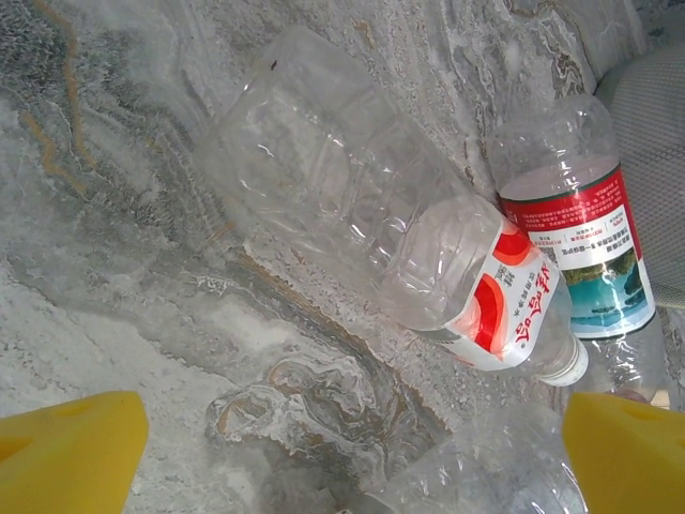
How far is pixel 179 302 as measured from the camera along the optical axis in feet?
0.520

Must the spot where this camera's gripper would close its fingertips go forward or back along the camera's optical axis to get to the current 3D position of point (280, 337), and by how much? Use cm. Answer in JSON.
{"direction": "forward", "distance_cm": 8.8}

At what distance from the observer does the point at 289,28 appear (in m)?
0.183

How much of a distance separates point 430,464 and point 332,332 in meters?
0.101

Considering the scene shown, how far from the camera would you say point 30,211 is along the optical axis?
0.438 ft

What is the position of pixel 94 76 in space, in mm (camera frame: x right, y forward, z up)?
(-87, 143, 62)

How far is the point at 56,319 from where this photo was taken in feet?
0.450

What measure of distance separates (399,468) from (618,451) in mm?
162

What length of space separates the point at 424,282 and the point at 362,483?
112mm

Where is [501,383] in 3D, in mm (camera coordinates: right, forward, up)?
(97, 264, -80)

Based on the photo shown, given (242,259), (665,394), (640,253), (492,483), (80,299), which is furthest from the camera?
(665,394)

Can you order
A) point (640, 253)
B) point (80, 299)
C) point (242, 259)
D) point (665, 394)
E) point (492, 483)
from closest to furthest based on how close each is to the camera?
point (80, 299) < point (242, 259) < point (640, 253) < point (492, 483) < point (665, 394)

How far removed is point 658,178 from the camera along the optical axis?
26.8cm

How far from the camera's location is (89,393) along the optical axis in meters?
0.142

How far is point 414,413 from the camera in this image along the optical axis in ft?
0.733

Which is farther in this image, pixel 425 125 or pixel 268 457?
pixel 425 125

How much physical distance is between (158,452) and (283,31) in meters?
0.178

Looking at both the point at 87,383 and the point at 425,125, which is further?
the point at 425,125

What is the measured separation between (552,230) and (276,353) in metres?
0.158

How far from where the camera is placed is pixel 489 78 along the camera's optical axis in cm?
25.7

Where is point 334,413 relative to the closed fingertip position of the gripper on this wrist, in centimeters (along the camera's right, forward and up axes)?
(-0.8, 10.3, -3.8)

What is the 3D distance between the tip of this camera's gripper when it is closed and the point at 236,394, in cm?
9.3

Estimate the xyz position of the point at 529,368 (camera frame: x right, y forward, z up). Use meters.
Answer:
(0.083, 0.191, -0.051)

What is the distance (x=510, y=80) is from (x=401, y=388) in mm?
203

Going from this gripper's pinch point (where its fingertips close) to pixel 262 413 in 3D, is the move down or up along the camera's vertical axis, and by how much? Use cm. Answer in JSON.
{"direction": "down", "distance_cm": 3.1}

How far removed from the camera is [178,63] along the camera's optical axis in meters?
0.158

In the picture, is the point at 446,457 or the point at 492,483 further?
the point at 492,483
